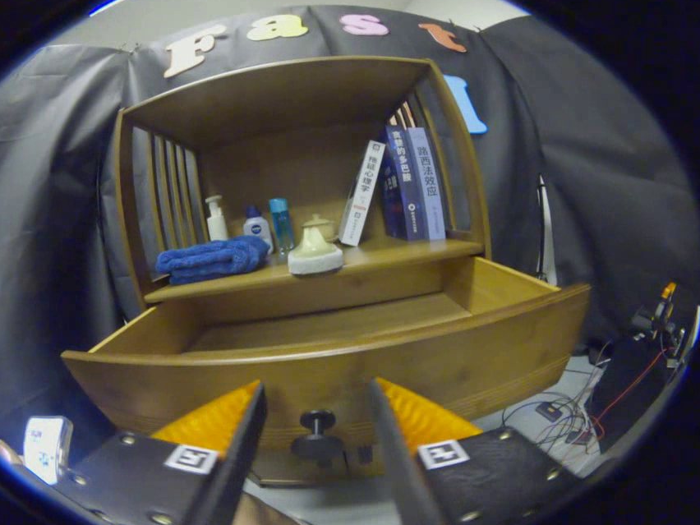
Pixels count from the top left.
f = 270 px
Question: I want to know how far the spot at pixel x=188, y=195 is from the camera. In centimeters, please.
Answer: Roughly 53.8 centimeters.

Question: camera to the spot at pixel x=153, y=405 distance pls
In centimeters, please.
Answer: Roughly 15.3 centimeters.

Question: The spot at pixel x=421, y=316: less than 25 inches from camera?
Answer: Yes.

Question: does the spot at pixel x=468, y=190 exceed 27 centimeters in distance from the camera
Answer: Yes.

